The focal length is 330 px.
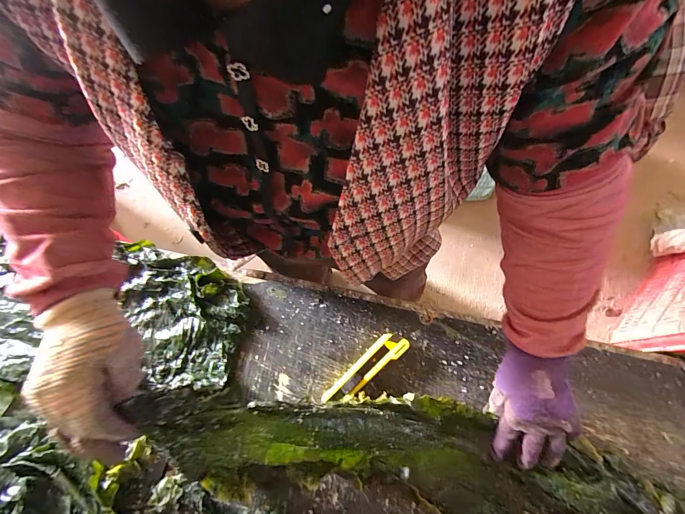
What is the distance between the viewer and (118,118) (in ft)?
0.663

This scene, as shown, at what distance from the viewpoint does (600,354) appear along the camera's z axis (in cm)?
48.4

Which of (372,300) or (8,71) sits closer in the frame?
(8,71)

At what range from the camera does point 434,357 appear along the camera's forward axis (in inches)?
19.40

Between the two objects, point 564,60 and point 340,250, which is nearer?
point 564,60

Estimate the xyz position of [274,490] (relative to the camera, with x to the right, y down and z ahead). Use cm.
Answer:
(-9.0, 31.1, 43.9)

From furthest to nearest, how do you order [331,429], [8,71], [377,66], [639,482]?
[639,482] → [331,429] → [8,71] → [377,66]

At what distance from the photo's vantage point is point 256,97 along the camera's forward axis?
0.625ft

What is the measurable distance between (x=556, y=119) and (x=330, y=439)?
1.149ft

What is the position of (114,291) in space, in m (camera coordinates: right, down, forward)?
(-0.208, 0.031, 0.301)

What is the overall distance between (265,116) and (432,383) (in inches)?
16.81

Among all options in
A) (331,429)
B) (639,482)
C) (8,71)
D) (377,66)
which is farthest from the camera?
(639,482)

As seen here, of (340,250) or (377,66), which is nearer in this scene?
(377,66)

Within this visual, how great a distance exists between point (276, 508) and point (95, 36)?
511 millimetres

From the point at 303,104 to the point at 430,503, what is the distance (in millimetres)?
484

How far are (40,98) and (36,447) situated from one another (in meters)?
0.476

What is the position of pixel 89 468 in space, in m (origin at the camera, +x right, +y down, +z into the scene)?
(-0.339, 0.284, 0.443)

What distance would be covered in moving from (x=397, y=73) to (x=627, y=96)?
15.7 cm

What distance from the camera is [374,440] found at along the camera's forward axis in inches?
14.79

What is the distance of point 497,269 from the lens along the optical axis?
3.949 ft

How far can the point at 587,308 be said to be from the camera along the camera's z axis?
0.350 m

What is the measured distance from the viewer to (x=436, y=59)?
0.158m

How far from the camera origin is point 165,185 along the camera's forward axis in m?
0.225
